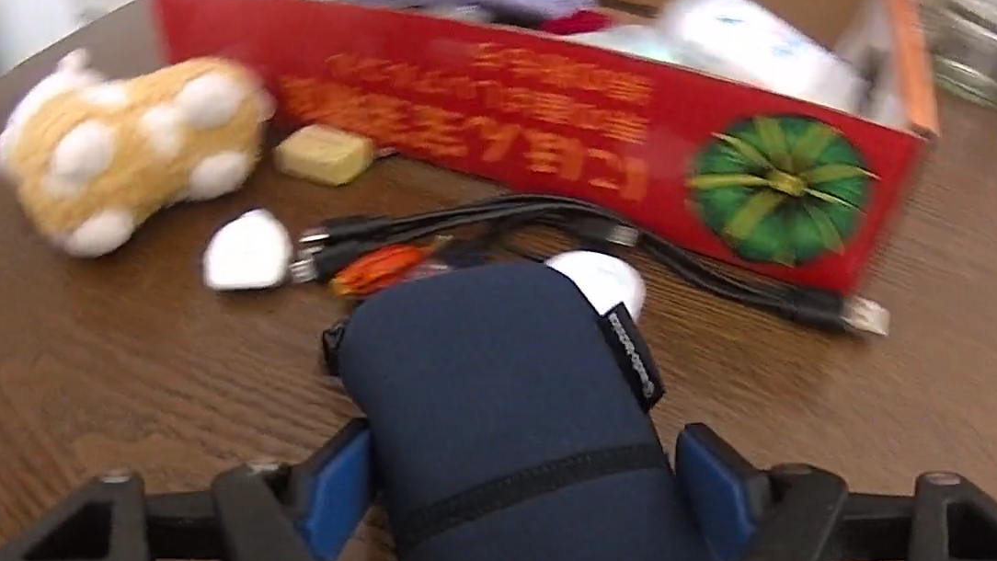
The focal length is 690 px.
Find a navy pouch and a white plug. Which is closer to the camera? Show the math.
Navy pouch: at (519, 417), depth ≈ 12.3 cm
White plug: at (247, 246), depth ≈ 21.5 cm
Comparison: 12.3 < 21.5
Answer: navy pouch
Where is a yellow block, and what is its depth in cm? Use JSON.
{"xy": [322, 154], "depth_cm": 26.2}
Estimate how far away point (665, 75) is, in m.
0.200
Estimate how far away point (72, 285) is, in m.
0.217
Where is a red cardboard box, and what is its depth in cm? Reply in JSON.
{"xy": [492, 123], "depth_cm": 24.0}
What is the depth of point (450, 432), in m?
0.122
